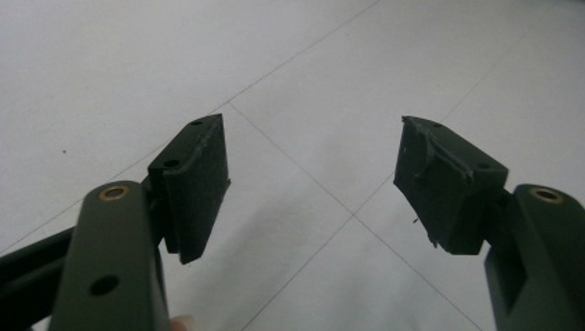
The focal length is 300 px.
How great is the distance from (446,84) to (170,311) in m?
0.186

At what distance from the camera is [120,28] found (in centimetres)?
19.6

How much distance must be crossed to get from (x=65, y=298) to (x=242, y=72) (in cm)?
15.2

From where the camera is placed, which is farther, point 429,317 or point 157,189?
point 429,317

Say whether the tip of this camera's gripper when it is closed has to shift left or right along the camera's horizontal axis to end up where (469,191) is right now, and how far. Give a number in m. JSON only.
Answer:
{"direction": "right", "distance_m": 0.040}

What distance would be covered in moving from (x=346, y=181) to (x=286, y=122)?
0.152ft

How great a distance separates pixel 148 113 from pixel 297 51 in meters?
0.096

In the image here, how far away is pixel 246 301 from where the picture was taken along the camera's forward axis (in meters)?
0.120

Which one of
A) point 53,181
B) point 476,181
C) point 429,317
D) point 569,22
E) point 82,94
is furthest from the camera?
point 569,22

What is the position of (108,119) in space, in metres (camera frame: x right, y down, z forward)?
(-0.100, -0.025, 0.161)

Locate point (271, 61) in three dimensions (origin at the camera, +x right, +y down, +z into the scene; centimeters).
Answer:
(-1.3, -6.4, 18.5)

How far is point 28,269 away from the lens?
0.213 ft

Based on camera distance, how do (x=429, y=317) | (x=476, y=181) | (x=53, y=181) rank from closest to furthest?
1. (x=476, y=181)
2. (x=429, y=317)
3. (x=53, y=181)

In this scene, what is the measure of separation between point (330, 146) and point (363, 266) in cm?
6.1

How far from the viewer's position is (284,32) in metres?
0.198

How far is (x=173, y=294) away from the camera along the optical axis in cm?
12.0

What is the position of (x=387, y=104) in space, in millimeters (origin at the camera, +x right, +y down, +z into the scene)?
(54, -35, 170)

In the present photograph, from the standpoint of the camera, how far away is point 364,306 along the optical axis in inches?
4.72

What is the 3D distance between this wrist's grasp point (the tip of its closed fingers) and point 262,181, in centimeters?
4.4

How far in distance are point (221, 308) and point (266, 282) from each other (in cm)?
2.0

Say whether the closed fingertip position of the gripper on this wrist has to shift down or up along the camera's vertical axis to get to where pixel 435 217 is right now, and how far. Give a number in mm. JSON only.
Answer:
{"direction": "down", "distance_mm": 20}

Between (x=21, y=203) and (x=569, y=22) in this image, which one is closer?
(x=21, y=203)

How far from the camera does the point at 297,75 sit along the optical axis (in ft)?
0.589

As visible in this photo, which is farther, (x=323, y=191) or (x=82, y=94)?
(x=82, y=94)

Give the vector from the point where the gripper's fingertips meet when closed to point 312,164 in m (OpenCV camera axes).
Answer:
(0.005, 0.004, 0.043)

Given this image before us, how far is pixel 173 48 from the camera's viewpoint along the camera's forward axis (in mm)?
188

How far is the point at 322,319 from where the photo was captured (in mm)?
117
